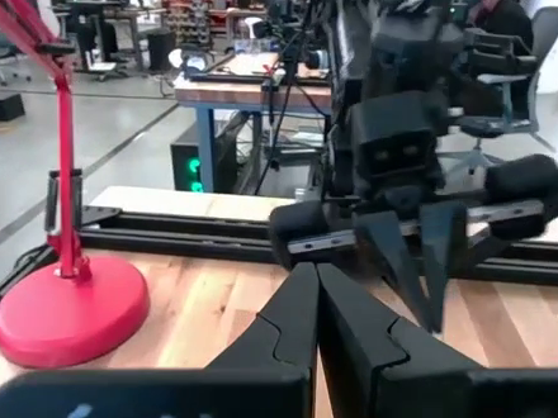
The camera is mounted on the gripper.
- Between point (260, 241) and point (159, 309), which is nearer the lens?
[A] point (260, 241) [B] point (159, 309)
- B
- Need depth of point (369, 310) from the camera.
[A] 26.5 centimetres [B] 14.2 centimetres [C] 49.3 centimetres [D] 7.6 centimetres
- D
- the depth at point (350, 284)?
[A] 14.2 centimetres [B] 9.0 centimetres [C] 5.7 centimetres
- B
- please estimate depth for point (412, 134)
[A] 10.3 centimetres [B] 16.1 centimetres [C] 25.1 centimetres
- C
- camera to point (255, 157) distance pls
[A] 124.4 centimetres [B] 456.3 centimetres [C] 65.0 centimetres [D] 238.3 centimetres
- D
